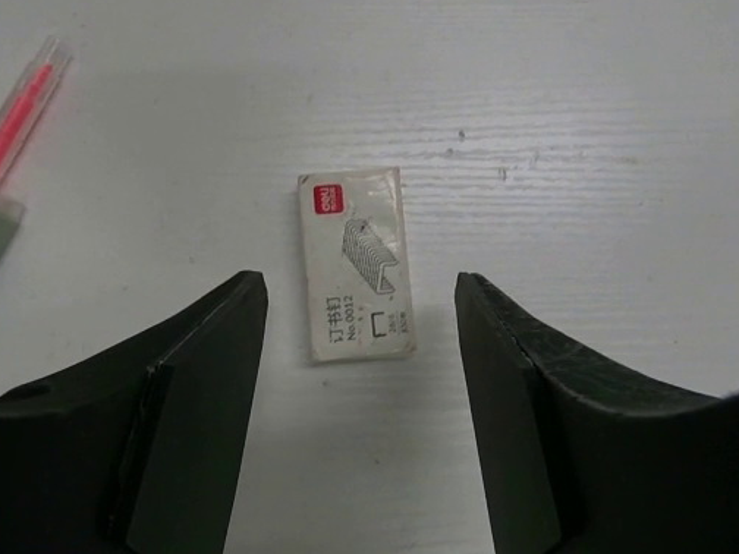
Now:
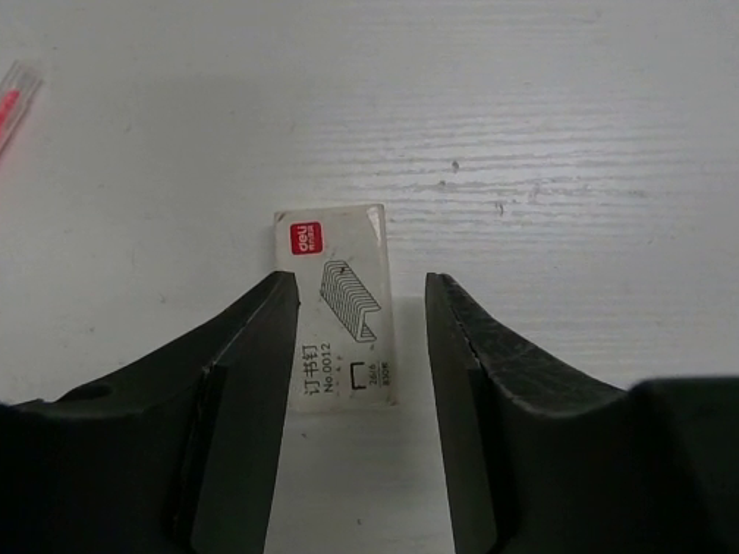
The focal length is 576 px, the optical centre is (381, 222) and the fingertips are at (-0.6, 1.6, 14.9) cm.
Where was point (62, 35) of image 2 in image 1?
[90, 13]
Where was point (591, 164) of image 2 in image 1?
[587, 133]
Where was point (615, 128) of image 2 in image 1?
[608, 100]
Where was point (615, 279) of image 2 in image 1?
[609, 238]
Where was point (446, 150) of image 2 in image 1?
[453, 120]
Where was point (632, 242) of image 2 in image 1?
[625, 205]
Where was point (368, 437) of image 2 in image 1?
[388, 382]
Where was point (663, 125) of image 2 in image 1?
[652, 97]
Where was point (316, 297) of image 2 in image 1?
[338, 253]
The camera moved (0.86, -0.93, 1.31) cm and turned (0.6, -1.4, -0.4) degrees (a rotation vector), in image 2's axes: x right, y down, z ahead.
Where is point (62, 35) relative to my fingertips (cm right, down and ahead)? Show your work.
Match in image 1: (90, 13)
Lens distortion: small
With the camera's turn undone = (90, 13) rotated by (-0.6, 1.4, 0.4) degrees = (110, 20)
Shift in x = 110 - 62 = 48 px
Pixels from centre = 110 - 381 = -271 px
Depth = (focal length × move right - pixels from centre × move ahead) / shift = (576 × 0.86 - (-271) × 1.31) / 48 = (495.36 - (-355.01)) / 48 = 850.37 / 48 = 17.7 cm
Right of the camera = (x - centre x) × depth / focal length = (62 - 381) × 17.7 / 576 = -9.8 cm
Down from the camera = (y - centre y) × depth / focal length = (35 - 222) × 17.7 / 576 = -5.7 cm
From the fingertips = (right, down, depth) - fingertips = (-9.8, -5.7, 17.7) - (-0.6, 1.6, 14.9) = (-9.2, -7.3, 2.8) cm
Would the fingertips close on that exact spot? no
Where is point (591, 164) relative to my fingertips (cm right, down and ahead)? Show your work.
Match in image 1: (587, 133)
Lens distortion: small
With the camera's turn undone = (587, 133) rotated by (-0.6, 1.4, 0.4) degrees = (603, 140)
Shift in y = 140 - 164 = -24 px
Pixels from centre = 140 - 222 = -82 px
Depth = (focal length × move down - pixels from centre × move ahead) / shift = (576 × (-0.93) - (-82) × 1.31) / (-24) = (-535.68 - (-107.42)) / (-24) = -428.26 / (-24) = 17.8 cm
Right of the camera = (x - centre x) × depth / focal length = (591 - 381) × 17.8 / 576 = 6.5 cm
Down from the camera = (y - centre y) × depth / focal length = (164 - 222) × 17.8 / 576 = -1.8 cm
From the fingertips = (right, down, depth) - fingertips = (6.5, -1.8, 17.8) - (-0.6, 1.6, 14.9) = (7.1, -3.4, 2.9) cm
Would the fingertips close on that exact spot? no
